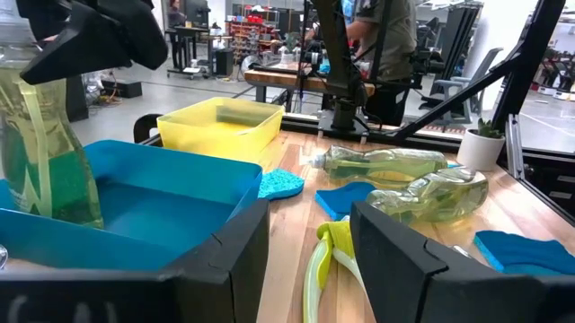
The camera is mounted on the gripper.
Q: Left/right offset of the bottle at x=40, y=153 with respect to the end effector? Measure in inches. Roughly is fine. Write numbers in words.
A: left: ten inches
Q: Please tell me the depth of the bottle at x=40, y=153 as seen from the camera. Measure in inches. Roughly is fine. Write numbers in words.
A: eleven inches
